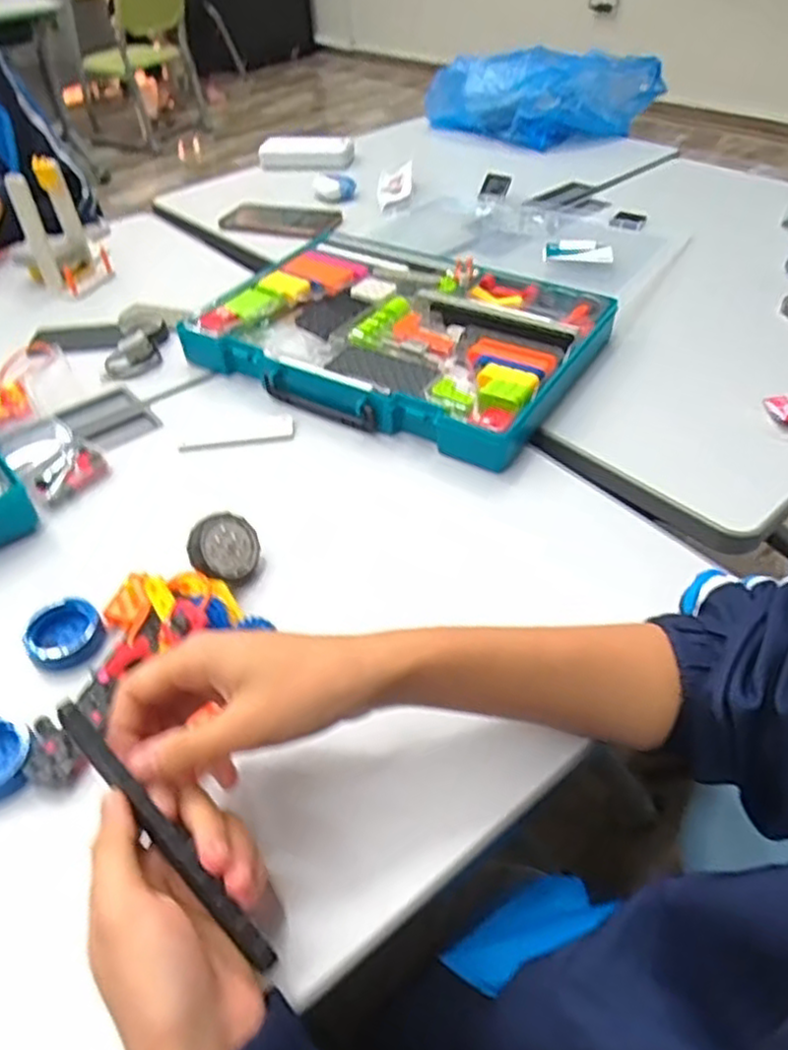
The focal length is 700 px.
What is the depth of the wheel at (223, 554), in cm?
48.9
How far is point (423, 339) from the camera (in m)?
0.670
